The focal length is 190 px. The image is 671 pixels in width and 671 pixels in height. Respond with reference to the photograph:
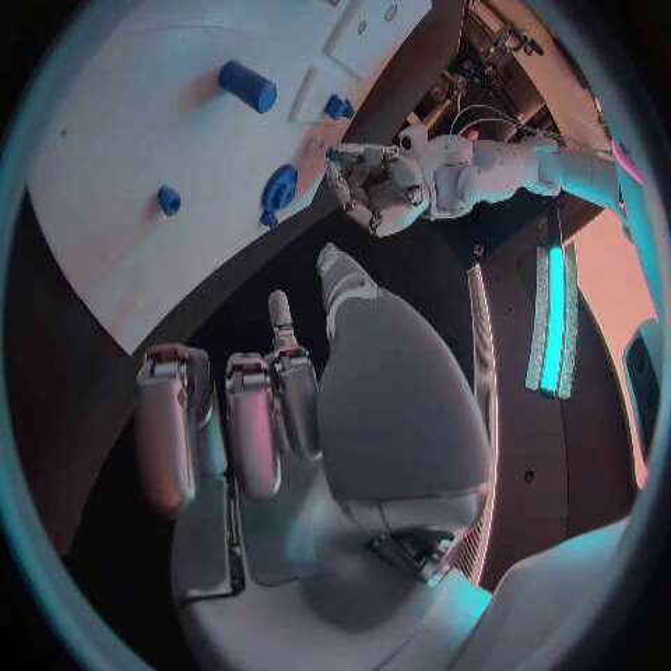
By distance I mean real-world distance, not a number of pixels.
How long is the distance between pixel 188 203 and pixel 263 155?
0.295 feet

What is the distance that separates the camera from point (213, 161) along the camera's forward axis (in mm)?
112

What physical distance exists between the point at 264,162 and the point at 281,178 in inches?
1.44

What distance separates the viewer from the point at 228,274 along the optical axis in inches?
10.99

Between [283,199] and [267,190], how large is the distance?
30 mm

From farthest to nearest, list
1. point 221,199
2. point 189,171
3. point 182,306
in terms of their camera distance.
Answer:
point 182,306 > point 221,199 > point 189,171

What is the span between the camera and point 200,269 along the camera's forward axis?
0.194 m

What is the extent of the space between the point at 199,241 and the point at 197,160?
79 millimetres

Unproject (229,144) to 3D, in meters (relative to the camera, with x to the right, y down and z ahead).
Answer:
(-0.084, -0.129, 0.114)

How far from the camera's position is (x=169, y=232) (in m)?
0.118

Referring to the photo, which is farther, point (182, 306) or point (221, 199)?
point (182, 306)

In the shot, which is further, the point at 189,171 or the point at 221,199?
the point at 221,199

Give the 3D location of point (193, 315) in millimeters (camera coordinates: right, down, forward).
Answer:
(-213, -25, 248)

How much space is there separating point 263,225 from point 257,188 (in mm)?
80

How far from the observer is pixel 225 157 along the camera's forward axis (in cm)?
12.0

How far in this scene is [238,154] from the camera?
0.426 ft

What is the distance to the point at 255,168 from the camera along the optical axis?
0.532 ft

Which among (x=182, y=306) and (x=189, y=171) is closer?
(x=189, y=171)

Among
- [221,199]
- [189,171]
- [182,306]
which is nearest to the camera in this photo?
[189,171]

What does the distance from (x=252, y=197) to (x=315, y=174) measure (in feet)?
0.505

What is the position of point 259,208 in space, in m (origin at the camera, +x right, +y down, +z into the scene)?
(-0.097, -0.139, 0.226)

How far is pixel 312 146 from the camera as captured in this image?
0.710 feet

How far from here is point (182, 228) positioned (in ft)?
0.424
